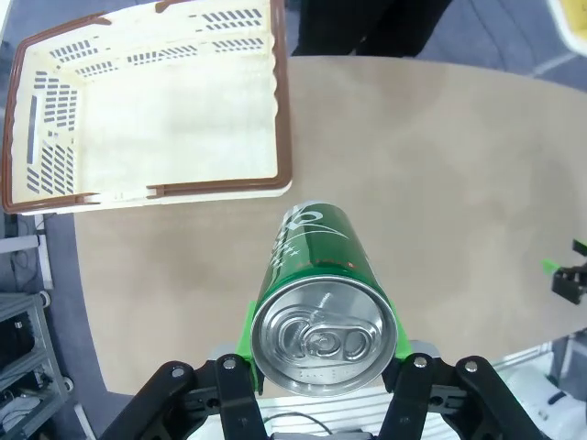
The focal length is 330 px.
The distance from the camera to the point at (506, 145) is 544 millimetres.
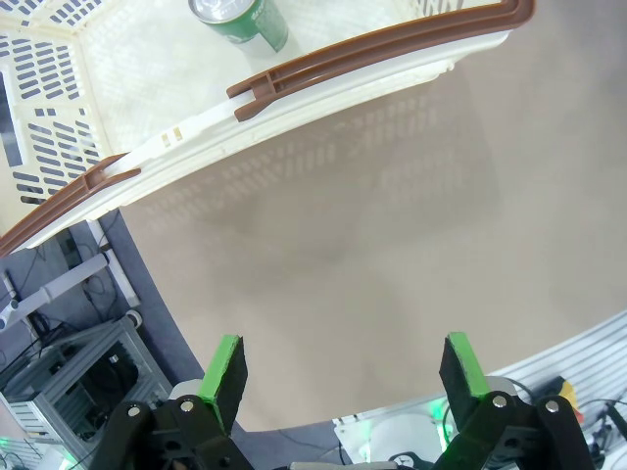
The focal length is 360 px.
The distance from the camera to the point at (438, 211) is 350 millimetres.
